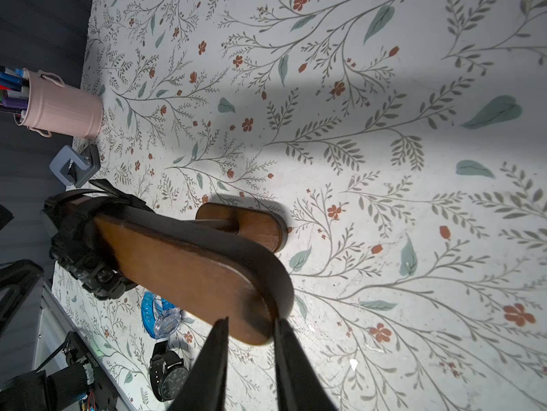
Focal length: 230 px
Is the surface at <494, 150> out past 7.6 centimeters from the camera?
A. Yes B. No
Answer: A. Yes
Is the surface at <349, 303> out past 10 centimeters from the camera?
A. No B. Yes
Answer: B. Yes
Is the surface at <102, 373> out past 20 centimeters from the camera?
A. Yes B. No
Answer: A. Yes
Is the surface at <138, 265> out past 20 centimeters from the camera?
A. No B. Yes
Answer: A. No
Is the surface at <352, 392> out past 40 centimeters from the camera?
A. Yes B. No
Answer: B. No
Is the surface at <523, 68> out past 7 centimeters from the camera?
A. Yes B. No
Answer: A. Yes
